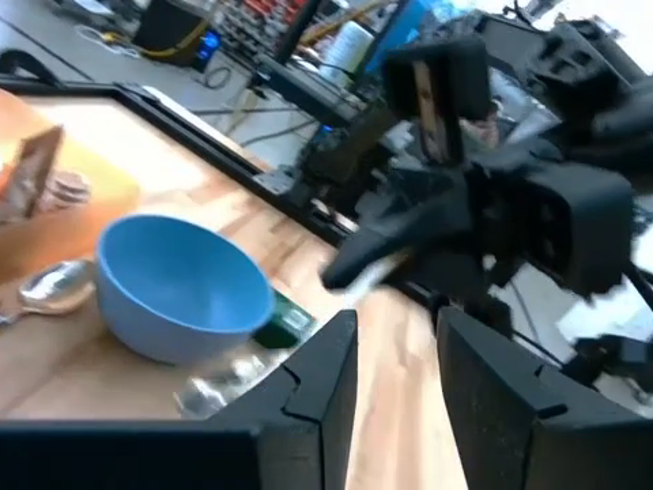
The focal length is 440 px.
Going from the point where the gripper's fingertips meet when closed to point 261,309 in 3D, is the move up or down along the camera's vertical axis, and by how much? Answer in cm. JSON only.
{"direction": "down", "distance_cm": 3.7}

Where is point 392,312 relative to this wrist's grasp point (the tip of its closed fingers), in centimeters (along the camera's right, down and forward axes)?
(8.6, 8.6, 58.0)

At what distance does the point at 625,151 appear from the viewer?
0.217 metres

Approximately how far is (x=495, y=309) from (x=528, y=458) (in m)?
0.198

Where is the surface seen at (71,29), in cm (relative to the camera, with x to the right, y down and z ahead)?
(-215.5, -182.9, 388.4)

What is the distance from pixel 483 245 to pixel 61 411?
0.284 m

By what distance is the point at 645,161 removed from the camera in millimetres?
210

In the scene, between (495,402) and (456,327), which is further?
(456,327)

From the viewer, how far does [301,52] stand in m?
1.268

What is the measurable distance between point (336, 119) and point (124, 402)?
991mm

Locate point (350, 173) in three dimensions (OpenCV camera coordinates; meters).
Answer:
(0.040, -0.117, 0.726)

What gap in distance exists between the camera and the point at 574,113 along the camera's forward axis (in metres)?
0.269

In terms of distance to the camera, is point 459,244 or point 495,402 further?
point 459,244

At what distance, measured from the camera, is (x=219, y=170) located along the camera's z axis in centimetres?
77.3

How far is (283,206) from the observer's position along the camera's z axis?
2.543 feet

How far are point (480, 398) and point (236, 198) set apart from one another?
2.219 feet

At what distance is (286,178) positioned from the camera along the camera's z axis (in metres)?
0.858

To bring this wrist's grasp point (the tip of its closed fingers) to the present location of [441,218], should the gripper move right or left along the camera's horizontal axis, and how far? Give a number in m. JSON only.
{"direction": "right", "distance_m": 0.038}

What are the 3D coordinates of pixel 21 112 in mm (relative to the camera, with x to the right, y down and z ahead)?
(-303, -132, 458)

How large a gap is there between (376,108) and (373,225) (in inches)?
16.84

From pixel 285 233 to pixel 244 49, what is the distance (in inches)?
207.80

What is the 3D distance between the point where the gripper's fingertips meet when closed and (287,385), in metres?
0.047

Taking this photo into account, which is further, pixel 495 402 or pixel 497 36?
pixel 497 36

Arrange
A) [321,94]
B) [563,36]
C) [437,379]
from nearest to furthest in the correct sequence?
[563,36] → [437,379] → [321,94]

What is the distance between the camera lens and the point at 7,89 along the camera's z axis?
0.597 meters

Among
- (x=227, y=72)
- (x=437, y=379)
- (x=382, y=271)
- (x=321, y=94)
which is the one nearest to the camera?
(x=382, y=271)

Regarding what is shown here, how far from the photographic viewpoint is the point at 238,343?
354mm
